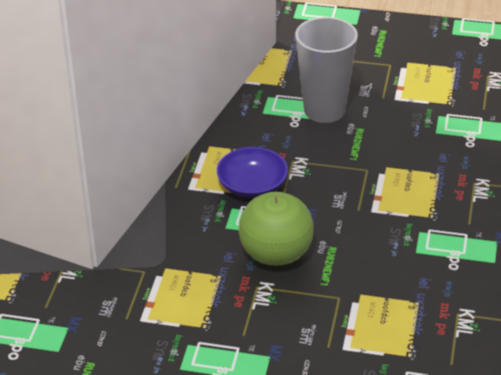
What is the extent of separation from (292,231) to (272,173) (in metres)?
0.170

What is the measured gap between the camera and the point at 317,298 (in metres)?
1.468

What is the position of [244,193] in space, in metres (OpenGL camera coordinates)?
(-0.007, -0.007, -1.567)

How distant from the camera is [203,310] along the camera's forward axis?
1457 mm

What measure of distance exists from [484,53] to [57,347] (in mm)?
720

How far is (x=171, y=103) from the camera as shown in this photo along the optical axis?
1572 mm

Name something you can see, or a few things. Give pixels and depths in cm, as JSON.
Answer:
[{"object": "bowl", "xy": [251, 171], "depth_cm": 162.2}]

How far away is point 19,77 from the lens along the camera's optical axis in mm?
1368

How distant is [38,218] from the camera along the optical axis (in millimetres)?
1494

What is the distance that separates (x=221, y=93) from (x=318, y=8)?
0.260 metres

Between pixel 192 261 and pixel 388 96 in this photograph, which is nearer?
pixel 192 261

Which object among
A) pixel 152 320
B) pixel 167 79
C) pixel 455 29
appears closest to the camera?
pixel 152 320

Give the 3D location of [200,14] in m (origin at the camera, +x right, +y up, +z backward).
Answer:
(-0.058, 0.199, -1.576)

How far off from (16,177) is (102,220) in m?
0.102

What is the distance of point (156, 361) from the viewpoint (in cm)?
140.4

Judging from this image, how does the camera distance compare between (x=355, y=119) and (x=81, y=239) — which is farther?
(x=355, y=119)

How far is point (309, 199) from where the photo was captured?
1589 millimetres

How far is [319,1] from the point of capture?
10.597ft
